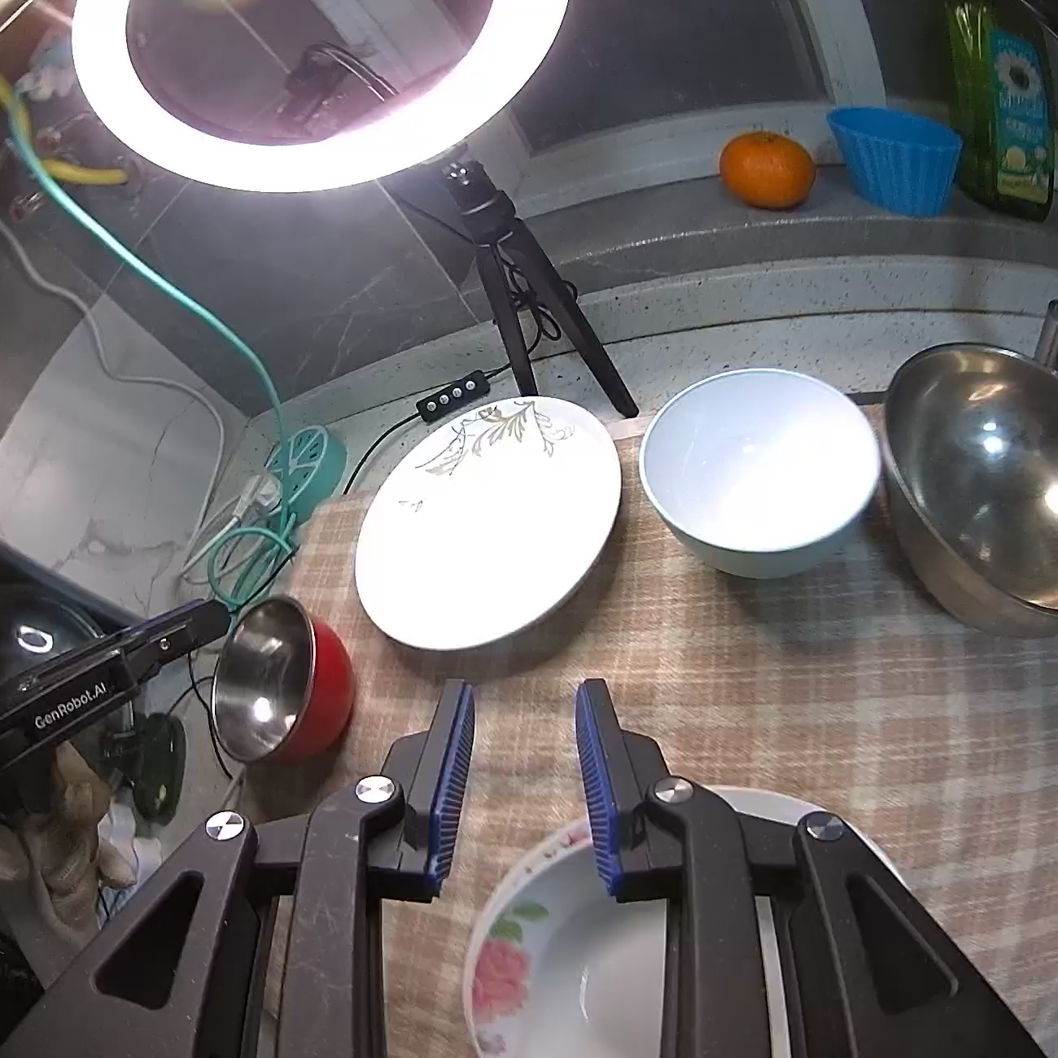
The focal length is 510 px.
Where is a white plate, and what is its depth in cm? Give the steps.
Location: (496, 516)
Endpoints: (382, 630), (594, 418)
Size in the image = √((594 - 382)² + (630 - 418)²) = 300 px
Real size ≈ 17.6 cm
Distance from the camera = focal length · real size / size in the image = 510 · 17.6 / 300 = 29.9 cm
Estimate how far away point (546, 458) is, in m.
0.326
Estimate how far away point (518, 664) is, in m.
0.267
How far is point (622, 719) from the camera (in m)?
0.232
